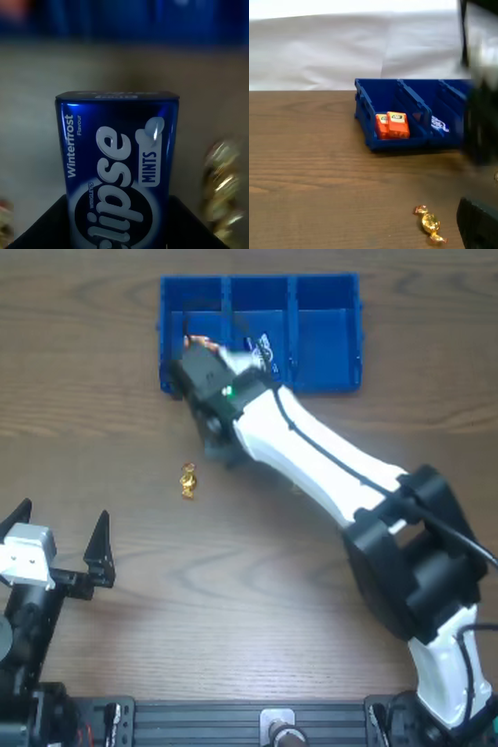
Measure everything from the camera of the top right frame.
Prompt: How far does the blue packet at pixel (440, 124) lie from the point of view of this shot?
A. 46.0 cm B. 29.7 cm C. 19.2 cm
Response: A

Prompt: In the left-right direction, how far is the blue packet at pixel (440, 124) from the fingers?
A. 17.4 cm to the left B. 17.4 cm to the right
Response: B

